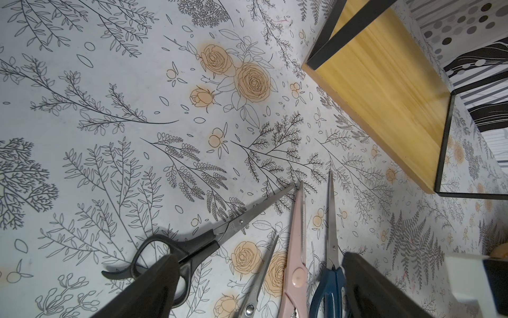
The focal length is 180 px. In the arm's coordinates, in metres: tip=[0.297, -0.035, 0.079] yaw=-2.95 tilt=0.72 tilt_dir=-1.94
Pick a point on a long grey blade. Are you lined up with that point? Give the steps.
Long grey blade: pixel (230, 228)
Going straight down, the gripper lands at: (224, 231)
Error right in the image ≈ 0.004 m
Error up in the image ≈ 0.002 m
Image right, in the arm's axes = (cos(yaw), sin(yaw)) = (cos(-2.95), sin(-2.95)) = (-0.982, -0.190)
Image up, in the arm's axes = (-sin(yaw), cos(yaw)) = (0.190, -0.982)
Move = error right × image right + error up × image up = 0.004 × (-0.982, -0.190) + 0.002 × (0.190, -0.982) = (-0.004, -0.003) m
New position = tip + move = (0.297, -0.035) + (-0.004, -0.003) = (0.293, -0.038) m
Length of the move = √((-0.004)² + (-0.003)²) = 0.005 m
Lined up (within 0.02 m)? 0.005 < 0.02, so yes
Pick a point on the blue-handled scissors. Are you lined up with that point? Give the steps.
Blue-handled scissors: pixel (329, 292)
Going straight down, the gripper lands at: (224, 231)
Error right in the image ≈ 0.108 m
Error up in the image ≈ -0.066 m
Image right, in the arm's axes = (cos(yaw), sin(yaw)) = (cos(-2.95), sin(-2.95)) = (-0.982, -0.190)
Image up, in the arm's axes = (-sin(yaw), cos(yaw)) = (0.190, -0.982)
Move = error right × image right + error up × image up = 0.108 × (-0.982, -0.190) + (-0.066) × (0.190, -0.982) = (-0.119, 0.044) m
New position = tip + move = (0.297, -0.035) + (-0.119, 0.044) = (0.178, 0.009) m
Length of the move = √((-0.119)² + 0.044²) = 0.127 m
Lined up (within 0.02 m)? 0.127 ≥ 0.02, so no
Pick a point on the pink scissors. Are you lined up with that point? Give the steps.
Pink scissors: pixel (295, 272)
Going straight down, the gripper lands at: (224, 231)
Error right in the image ≈ 0.070 m
Error up in the image ≈ -0.042 m
Image right, in the arm's axes = (cos(yaw), sin(yaw)) = (cos(-2.95), sin(-2.95)) = (-0.982, -0.190)
Image up, in the arm's axes = (-sin(yaw), cos(yaw)) = (0.190, -0.982)
Move = error right × image right + error up × image up = 0.070 × (-0.982, -0.190) + (-0.042) × (0.190, -0.982) = (-0.077, 0.028) m
New position = tip + move = (0.297, -0.035) + (-0.077, 0.028) = (0.220, -0.007) m
Length of the move = √((-0.077)² + 0.028²) = 0.082 m
Lined up (within 0.02 m)? 0.082 ≥ 0.02, so no
